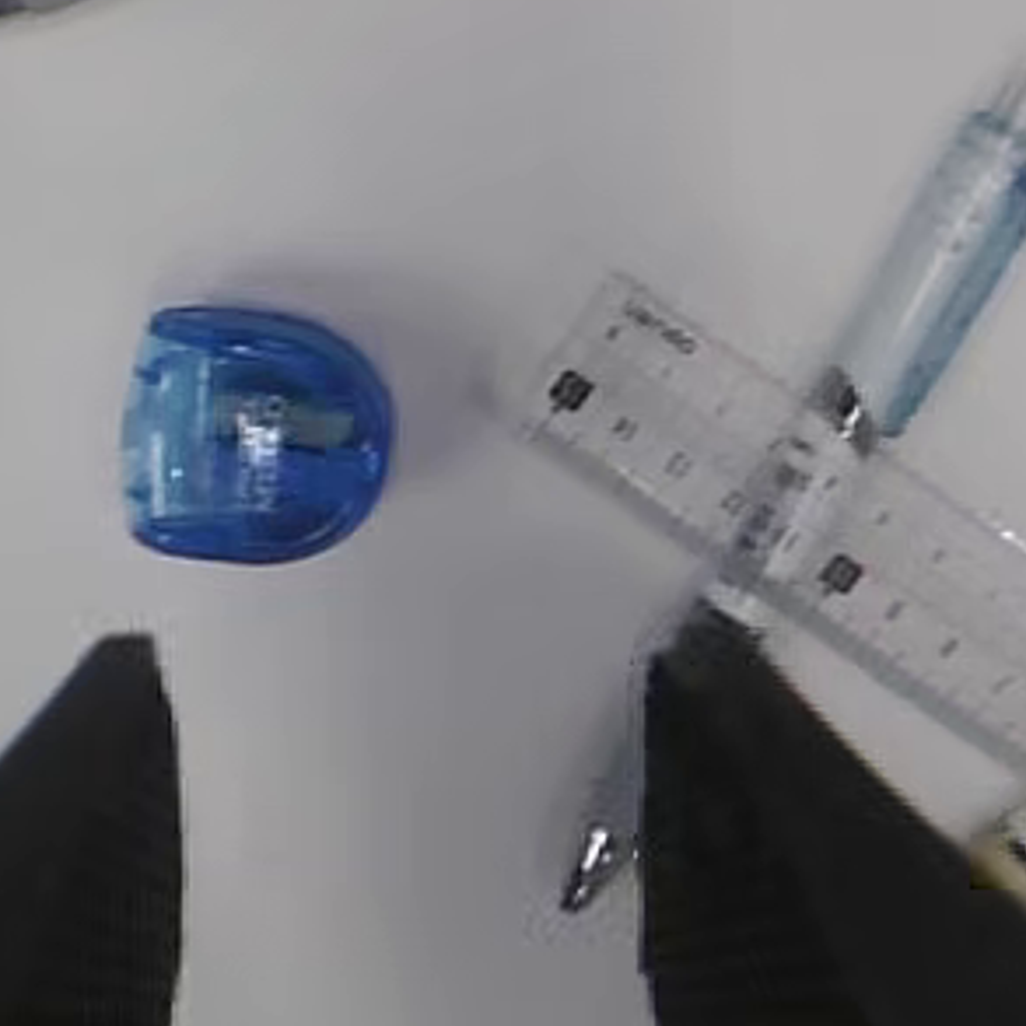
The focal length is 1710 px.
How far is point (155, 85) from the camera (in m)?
0.261
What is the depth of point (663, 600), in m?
0.271
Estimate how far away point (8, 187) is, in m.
0.265
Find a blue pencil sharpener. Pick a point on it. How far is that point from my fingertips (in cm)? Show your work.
Where the fingertips would meet: at (400, 680), depth ≈ 12.1 cm
Blue pencil sharpener: at (260, 439), depth ≈ 25.2 cm
Ahead = object depth - fingertip depth = 25.2 - 12.1 = 13.1 cm
Right of the fingertips ≈ -2.2 cm
Down from the fingertips ≈ -0.8 cm
Distance = √(ahead² + right² + down²) = √(13.1² + (-2.2)² + (-0.8)²) = 13.3 cm
